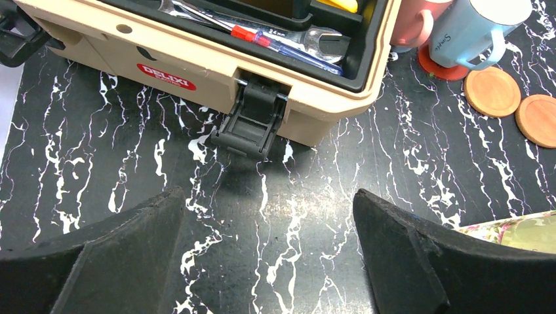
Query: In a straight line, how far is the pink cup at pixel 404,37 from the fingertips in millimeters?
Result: 387 mm
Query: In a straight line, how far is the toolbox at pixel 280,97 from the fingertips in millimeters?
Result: 127 mm
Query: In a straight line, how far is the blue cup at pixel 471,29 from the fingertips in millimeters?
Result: 392 mm
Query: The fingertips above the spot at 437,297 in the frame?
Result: yes
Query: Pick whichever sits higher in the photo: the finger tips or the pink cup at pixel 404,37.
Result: the pink cup at pixel 404,37
